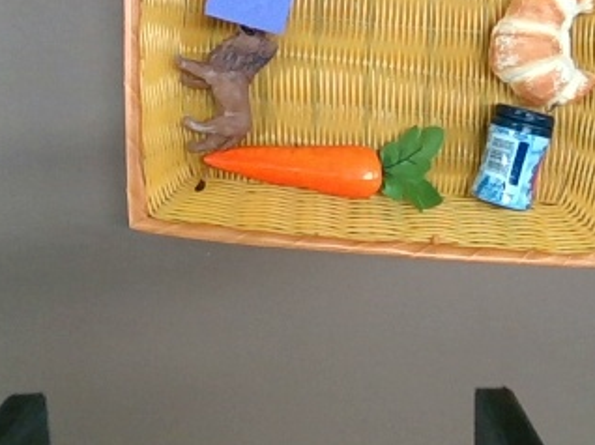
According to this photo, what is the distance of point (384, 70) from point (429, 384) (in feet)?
0.916

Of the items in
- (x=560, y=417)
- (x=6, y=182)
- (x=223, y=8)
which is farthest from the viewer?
(x=560, y=417)

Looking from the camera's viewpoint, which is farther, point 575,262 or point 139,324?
point 139,324

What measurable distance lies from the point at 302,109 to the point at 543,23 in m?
0.201

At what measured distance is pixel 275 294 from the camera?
2.093 feet

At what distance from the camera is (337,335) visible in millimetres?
646

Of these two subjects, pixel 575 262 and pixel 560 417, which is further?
pixel 560 417

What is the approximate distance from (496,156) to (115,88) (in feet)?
1.035

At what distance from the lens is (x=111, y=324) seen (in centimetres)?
64.8

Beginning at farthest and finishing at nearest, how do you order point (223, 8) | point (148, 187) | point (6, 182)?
point (6, 182) → point (148, 187) → point (223, 8)

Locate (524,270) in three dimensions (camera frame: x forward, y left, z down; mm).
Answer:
(628, -196, 40)

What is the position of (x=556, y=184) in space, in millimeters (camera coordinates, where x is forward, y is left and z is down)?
(607, -219, -33)

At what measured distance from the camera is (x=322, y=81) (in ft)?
1.928

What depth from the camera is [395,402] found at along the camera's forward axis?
66.0 centimetres

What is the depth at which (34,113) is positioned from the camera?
1.979 ft

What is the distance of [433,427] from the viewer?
665 millimetres

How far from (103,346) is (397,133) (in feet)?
1.036

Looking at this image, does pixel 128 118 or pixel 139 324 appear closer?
pixel 128 118

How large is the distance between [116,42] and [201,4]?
78 millimetres

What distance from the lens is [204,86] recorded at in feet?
1.887

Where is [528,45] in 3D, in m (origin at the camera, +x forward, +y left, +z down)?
(0.534, -0.175, -0.134)

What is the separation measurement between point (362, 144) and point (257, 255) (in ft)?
0.429

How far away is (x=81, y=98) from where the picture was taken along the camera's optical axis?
1.966 feet
